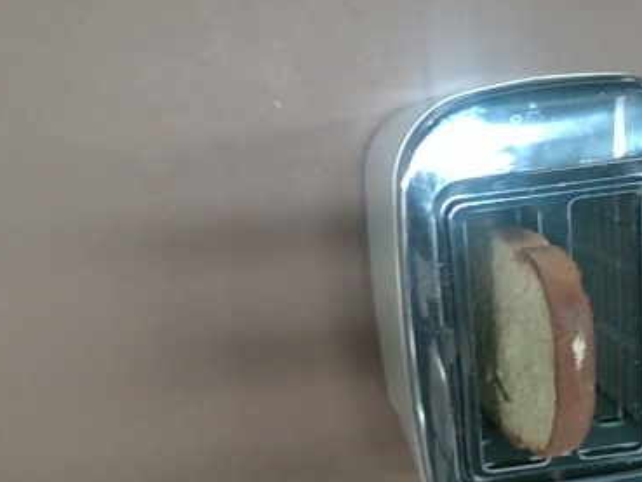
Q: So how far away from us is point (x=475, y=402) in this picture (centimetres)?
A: Around 34.6 centimetres
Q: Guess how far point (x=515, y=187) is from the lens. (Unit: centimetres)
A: Around 33.0 centimetres
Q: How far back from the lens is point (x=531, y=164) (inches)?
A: Around 12.9 inches
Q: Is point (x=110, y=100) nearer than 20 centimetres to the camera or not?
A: No
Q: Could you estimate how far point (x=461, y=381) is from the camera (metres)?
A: Around 0.344 metres
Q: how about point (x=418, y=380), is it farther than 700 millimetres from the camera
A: No
